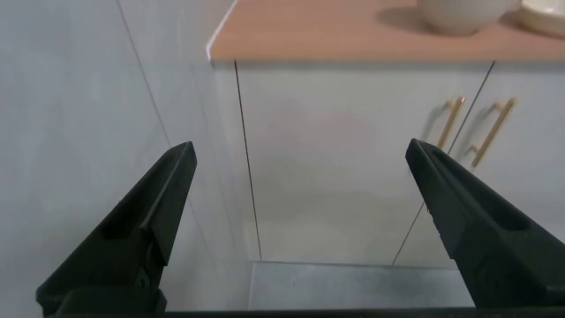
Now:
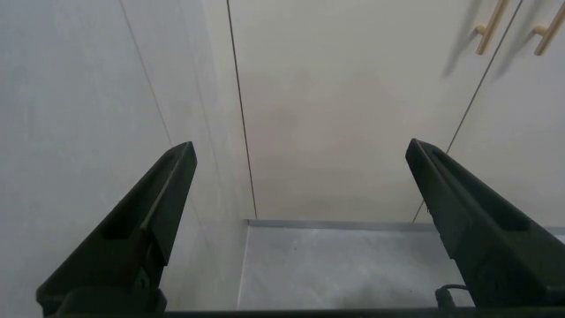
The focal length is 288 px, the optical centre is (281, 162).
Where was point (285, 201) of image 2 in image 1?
[286, 249]
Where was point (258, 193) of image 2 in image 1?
[263, 243]
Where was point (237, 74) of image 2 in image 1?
[250, 171]
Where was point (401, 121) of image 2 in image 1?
[377, 199]
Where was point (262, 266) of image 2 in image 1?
[266, 299]
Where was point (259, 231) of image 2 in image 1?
[263, 267]
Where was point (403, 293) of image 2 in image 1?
out of view
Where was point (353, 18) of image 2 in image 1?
[337, 141]
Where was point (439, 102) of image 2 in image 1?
[406, 188]
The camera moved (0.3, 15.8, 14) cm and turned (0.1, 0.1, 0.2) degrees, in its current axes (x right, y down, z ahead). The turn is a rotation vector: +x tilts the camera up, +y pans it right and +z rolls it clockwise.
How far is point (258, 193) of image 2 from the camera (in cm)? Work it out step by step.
Same point in image 1: (263, 243)
Lens distortion: small
Without the rotation = (263, 243) rotated by (-0.1, -0.1, -0.2) degrees = (263, 244)
Parallax in y = 244 - 193 = 51 px
Pixels from centre = 244 - 162 = 82 px
Depth = (focal length * move down - pixels from centre * move ahead) / parallax = (288 * 15.8 - 82 * 14) / 51 = (4550.4 - 1148) / 51 = 3402.4 / 51 = 66.7 cm
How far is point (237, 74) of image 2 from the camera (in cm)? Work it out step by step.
Same point in image 1: (250, 171)
Lens distortion: small
Without the rotation = (250, 171) rotated by (-0.1, -0.1, -0.2) degrees = (250, 172)
Parallax in y = 172 - 74 = 98 px
Pixels from centre = 172 - 162 = 10 px
Depth = (focal length * move down - pixels from centre * move ahead) / parallax = (288 * 15.8 - 10 * 14) / 98 = (4550.4 - 140) / 98 = 4410.4 / 98 = 45.0 cm
